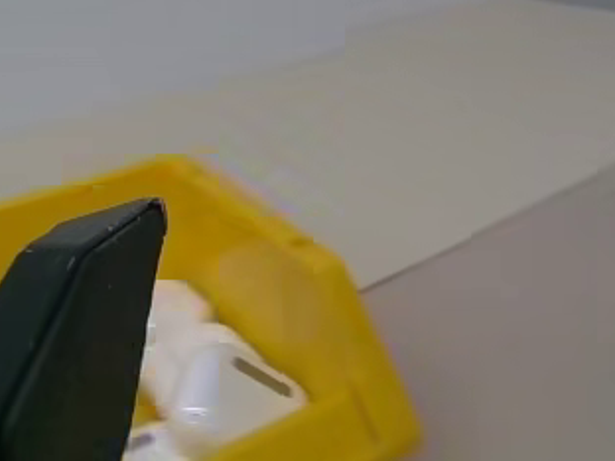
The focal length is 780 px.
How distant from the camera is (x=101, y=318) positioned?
3.19 inches

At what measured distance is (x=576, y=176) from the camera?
18.18 inches

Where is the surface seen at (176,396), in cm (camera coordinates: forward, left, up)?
(26.5, 4.3, -5.5)

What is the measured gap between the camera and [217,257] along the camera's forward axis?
31.3cm

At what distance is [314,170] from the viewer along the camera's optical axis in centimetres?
49.8

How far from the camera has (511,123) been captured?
551 mm

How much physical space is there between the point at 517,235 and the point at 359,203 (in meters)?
0.094

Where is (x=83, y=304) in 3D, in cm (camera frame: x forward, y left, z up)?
(7.6, 2.1, -0.7)

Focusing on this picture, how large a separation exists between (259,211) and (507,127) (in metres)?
0.311

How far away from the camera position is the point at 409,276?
14.59 inches

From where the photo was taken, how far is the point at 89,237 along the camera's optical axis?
83 mm

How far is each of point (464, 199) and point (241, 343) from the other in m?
0.206

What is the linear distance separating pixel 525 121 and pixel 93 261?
51.2 centimetres

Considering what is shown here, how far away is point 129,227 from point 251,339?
209 millimetres

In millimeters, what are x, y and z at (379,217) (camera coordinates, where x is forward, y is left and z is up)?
(431, -40, 7)

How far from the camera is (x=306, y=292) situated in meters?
0.254

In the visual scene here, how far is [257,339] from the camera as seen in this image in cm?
29.2
